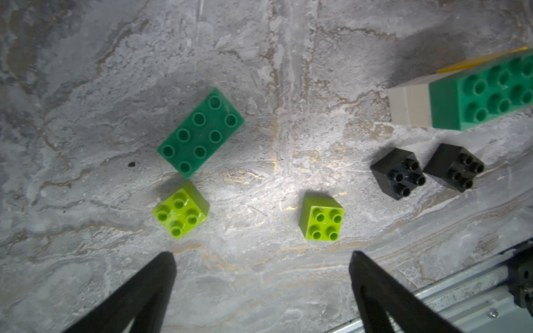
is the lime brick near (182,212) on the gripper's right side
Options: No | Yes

No

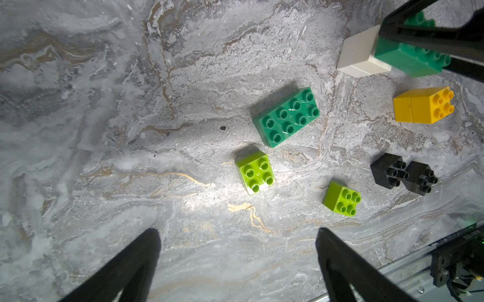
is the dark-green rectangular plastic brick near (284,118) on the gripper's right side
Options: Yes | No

Yes

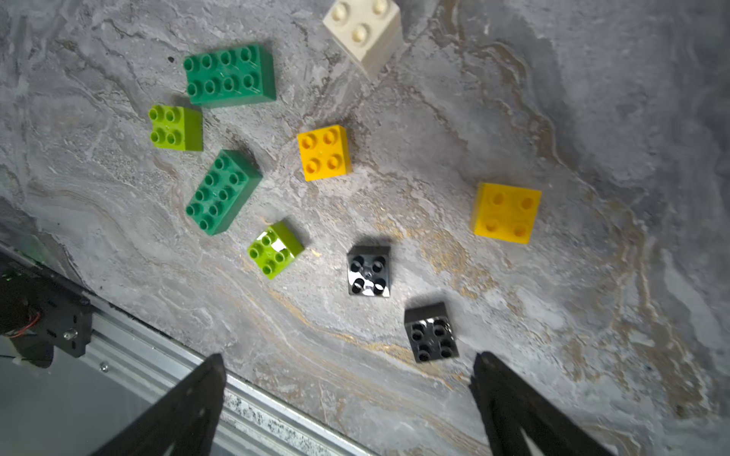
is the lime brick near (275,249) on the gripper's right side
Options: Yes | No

No

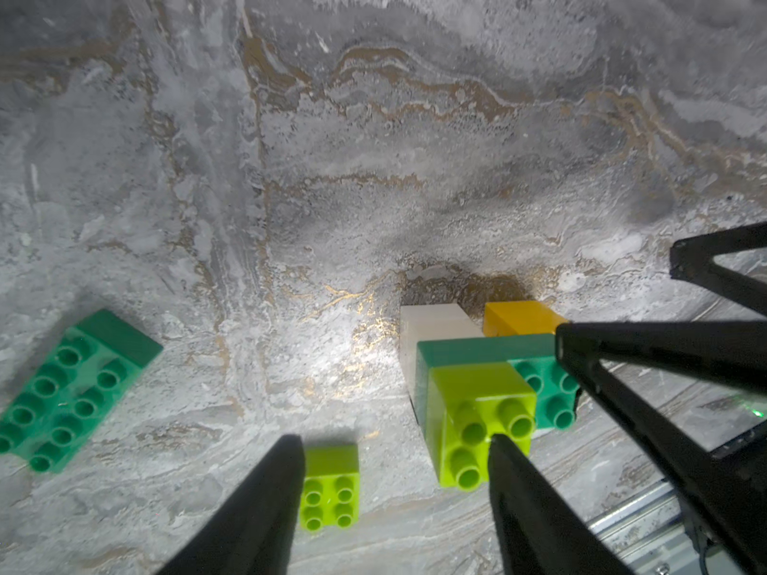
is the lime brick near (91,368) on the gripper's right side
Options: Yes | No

No

